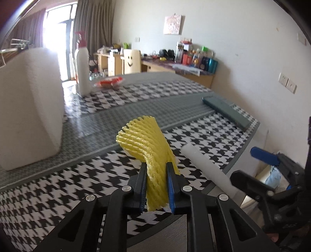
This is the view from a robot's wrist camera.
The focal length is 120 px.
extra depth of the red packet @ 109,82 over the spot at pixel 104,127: 12.2 centimetres
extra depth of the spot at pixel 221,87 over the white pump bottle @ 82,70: 72.3 centimetres
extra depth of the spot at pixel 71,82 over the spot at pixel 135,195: 240.4 centimetres
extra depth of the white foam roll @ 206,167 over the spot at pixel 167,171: 4.2 centimetres
